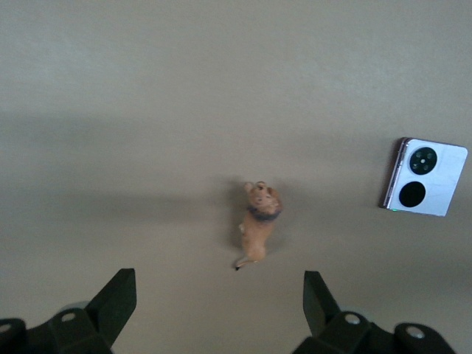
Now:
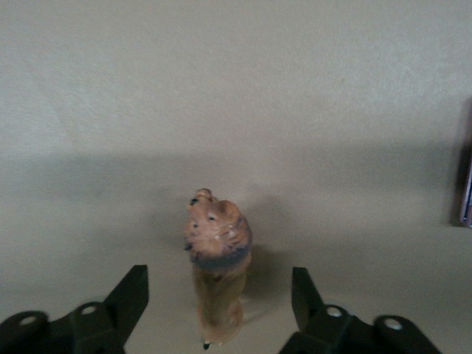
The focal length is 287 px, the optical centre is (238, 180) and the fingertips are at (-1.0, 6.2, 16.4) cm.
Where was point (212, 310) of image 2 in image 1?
[256, 242]
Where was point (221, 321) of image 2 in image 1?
[260, 248]
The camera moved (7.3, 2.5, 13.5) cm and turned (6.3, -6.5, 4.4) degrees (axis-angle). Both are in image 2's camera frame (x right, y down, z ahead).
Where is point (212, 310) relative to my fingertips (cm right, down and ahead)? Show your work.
Same point in image 1: (256, 242)
Lens distortion: small
With the camera's turn undone = (256, 242) rotated by (-6.3, 6.5, -4.4) degrees = (296, 274)
Parallax in x = 296 − 212 = 84 px
Pixels from centre = 296 − 238 = 58 px
Depth = (focal length × move right − pixels from centre × move ahead) ÷ parallax = (287 × 7.3 − 58 × 13.5) ÷ 84 = (2095.1 − 783) ÷ 84 = 1312.1 ÷ 84 = 15.6 cm
Right of the camera = (x − centre x) × depth ÷ focal length = (212 − 238) × 15.6 ÷ 287 = -1.4 cm
Down from the camera = (y − centre y) × depth ÷ focal length = (310 − 180) × 15.6 ÷ 287 = 7.1 cm
Offset = (right, down, depth) − fingertips = (-1.4, 7.1, 15.6) − (-1.0, 6.2, 16.4) = (-0.4, 0.9, -0.8) cm
Would closing now pinch that exact spot? yes
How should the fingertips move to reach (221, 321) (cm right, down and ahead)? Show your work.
Same point in image 1: (260, 248)
Lens distortion: small
With the camera's turn undone = (260, 248) rotated by (-6.3, 6.5, -4.4) degrees = (301, 281)
Parallax in x = 301 − 221 = 80 px
Pixels from centre = 301 − 238 = 63 px
Depth = (focal length × move right − pixels from centre × move ahead) ÷ parallax = (287 × 7.3 − 63 × 13.5) ÷ 80 = (2095.1 − 850.5) ÷ 80 = 1244.6 ÷ 80 = 15.6 cm
Right of the camera = (x − centre x) × depth ÷ focal length = (221 − 238) × 15.6 ÷ 287 = -0.9 cm
Down from the camera = (y − centre y) × depth ÷ focal length = (321 − 180) × 15.6 ÷ 287 = 7.7 cm
Offset = (right, down, depth) − fingertips = (-0.9, 7.7, 15.6) − (-1.0, 6.2, 16.4) = (0.1, 1.5, -0.8) cm
Would closing now pinch that exact spot? maybe
